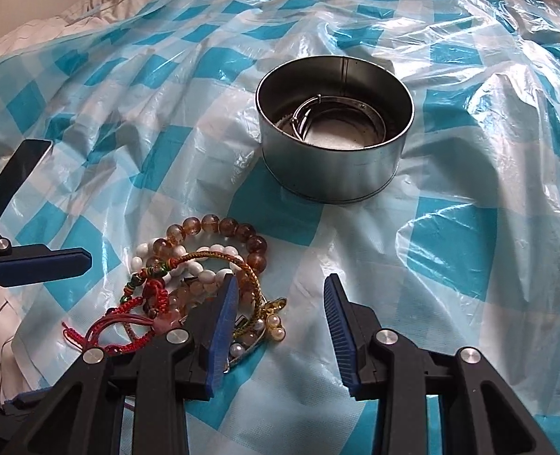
So how far away from us is point (x=338, y=174) in this picture? No need to be exact.
Answer:
15cm
So how far away from us is point (x=434, y=259) in this picture? No need to be exact.
Answer:
14cm
So how far away from us is point (x=363, y=296) in this picture? No need to be exact.
Answer:
14cm
